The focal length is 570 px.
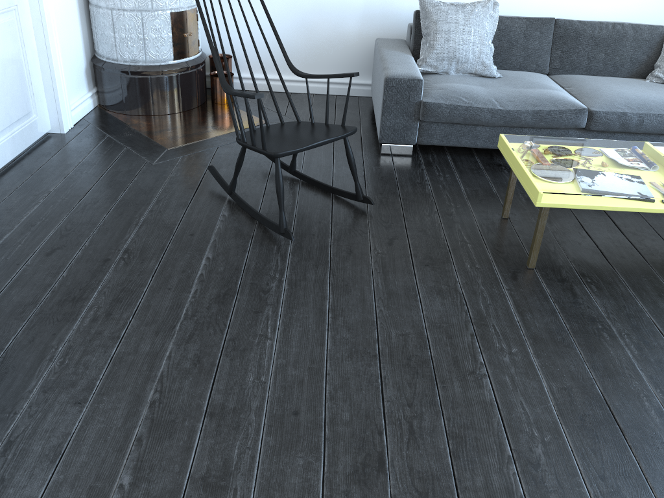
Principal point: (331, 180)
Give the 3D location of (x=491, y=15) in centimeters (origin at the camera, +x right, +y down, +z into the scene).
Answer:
(102, -106, 367)

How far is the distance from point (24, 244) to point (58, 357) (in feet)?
2.49

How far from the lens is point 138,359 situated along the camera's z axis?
1.83 metres

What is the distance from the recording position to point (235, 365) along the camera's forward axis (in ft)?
5.99

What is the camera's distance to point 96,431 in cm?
158

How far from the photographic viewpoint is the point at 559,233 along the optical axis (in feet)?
8.81

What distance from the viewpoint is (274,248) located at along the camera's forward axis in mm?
2448

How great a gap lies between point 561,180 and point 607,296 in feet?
30.5

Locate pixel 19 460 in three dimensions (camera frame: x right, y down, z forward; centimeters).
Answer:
(-82, 73, 149)

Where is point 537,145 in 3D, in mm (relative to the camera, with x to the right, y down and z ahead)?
(4205, -724, 11699)

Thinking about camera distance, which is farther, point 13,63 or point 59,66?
point 59,66

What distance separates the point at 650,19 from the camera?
4159 mm

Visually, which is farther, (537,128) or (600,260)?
(537,128)

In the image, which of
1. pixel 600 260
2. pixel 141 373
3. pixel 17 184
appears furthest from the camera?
pixel 17 184

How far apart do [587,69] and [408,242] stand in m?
2.16

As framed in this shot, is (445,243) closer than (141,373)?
No

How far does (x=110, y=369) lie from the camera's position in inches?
70.4

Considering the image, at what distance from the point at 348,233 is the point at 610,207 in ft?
3.54

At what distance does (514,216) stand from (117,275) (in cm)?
184

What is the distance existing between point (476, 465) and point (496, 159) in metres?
2.18

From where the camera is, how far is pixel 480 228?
2.69 metres

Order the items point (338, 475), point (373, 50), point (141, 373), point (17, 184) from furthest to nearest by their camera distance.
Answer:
1. point (373, 50)
2. point (17, 184)
3. point (141, 373)
4. point (338, 475)

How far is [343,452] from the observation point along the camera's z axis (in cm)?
156
